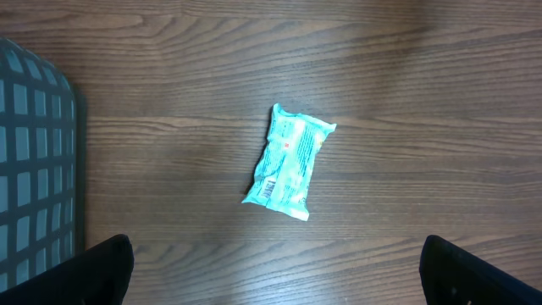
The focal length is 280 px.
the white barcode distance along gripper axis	21 cm
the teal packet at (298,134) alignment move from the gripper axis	right 3 cm, then down 5 cm
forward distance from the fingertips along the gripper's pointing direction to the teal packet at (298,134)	23 cm
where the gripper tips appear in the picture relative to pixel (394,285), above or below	above
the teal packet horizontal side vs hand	right
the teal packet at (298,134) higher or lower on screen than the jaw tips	higher
